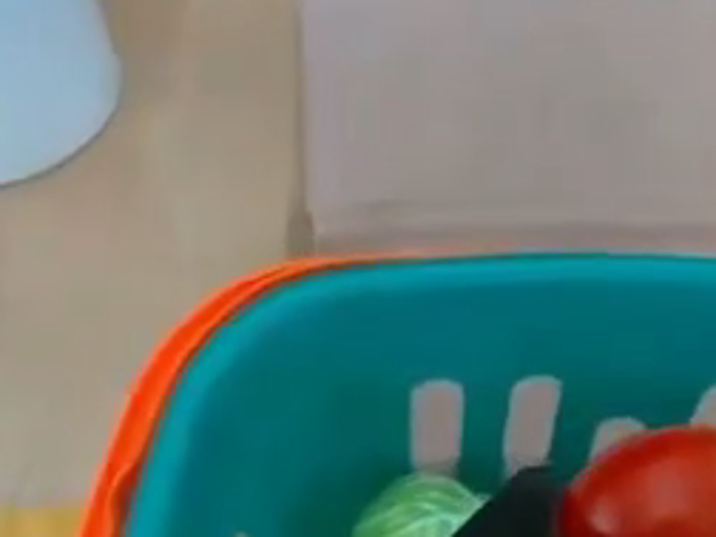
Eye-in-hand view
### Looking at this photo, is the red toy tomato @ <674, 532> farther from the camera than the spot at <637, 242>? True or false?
False.

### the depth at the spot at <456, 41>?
Somewhere near 40.1 cm.

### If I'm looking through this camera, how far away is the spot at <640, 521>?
Approximately 8.8 cm.

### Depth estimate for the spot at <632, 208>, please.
Estimated at 34.4 cm.

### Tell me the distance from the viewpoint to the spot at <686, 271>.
Estimated at 20.6 cm.

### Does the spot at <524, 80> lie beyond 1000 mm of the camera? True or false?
False.

